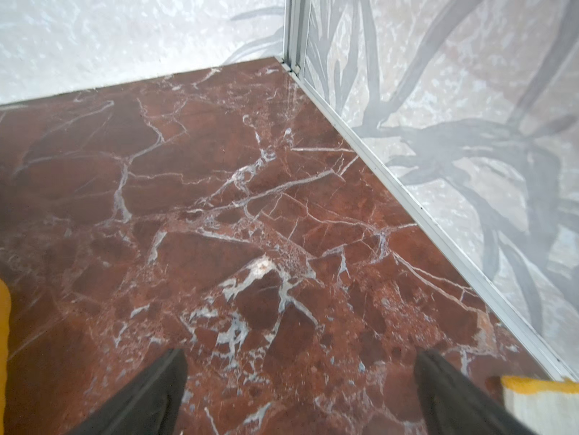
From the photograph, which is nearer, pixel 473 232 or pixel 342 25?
pixel 473 232

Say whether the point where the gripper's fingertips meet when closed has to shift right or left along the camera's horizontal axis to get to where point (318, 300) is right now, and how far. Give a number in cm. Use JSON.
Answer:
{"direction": "right", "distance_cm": 2.3}

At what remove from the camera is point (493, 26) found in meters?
0.213

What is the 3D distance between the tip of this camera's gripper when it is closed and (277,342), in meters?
0.113

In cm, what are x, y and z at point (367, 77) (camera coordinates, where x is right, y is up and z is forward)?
(11.4, 19.1, 35.4)

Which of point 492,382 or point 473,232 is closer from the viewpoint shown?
point 492,382

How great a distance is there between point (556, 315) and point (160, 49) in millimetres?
594

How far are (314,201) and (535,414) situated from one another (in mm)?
240

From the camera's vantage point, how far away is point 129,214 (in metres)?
0.251

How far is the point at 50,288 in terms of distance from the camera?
0.687ft

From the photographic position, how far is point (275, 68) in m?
0.411

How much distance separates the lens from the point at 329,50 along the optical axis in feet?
1.328

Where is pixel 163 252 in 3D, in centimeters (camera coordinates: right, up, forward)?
(-11.7, -3.0, 23.3)

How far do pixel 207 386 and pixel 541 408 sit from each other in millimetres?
250

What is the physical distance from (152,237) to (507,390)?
0.324 m

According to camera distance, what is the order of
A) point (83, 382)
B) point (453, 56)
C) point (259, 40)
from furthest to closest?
point (259, 40) > point (453, 56) > point (83, 382)

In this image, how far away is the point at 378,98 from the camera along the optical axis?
34.8 centimetres

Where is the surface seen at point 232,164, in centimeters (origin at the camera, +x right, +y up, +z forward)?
(-6.8, 5.9, 29.6)

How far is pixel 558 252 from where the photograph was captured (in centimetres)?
22.0

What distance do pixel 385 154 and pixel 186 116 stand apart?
291 mm

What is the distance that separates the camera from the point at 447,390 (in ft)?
0.237

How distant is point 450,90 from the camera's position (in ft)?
0.853

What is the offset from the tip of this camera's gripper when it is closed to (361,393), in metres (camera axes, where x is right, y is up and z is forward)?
(0.051, -0.074, 0.089)

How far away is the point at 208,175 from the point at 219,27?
267mm

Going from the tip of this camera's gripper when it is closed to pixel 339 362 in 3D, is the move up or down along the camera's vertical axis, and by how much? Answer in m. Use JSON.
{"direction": "down", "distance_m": 0.057}

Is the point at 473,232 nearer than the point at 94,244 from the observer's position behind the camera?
No

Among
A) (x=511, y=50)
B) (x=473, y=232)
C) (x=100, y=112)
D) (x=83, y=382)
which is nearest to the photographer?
(x=83, y=382)
